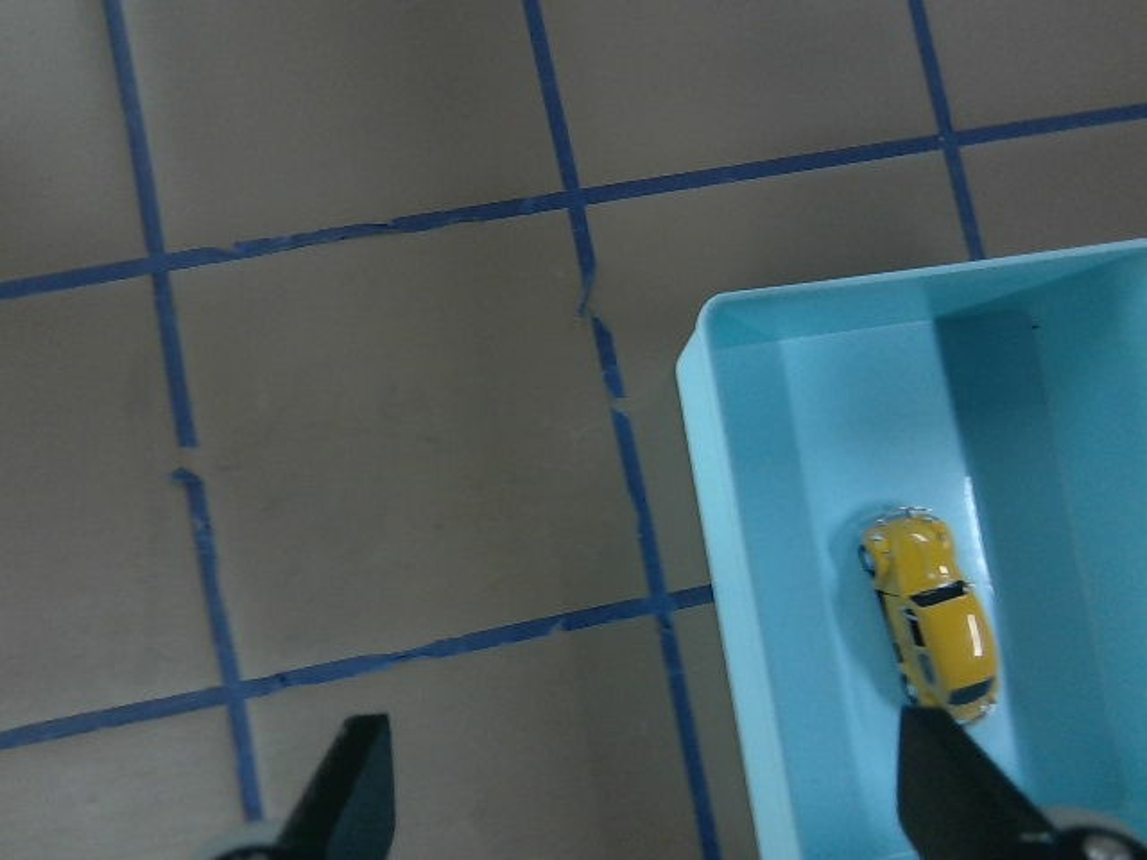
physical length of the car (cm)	12
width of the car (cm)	5
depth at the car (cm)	44
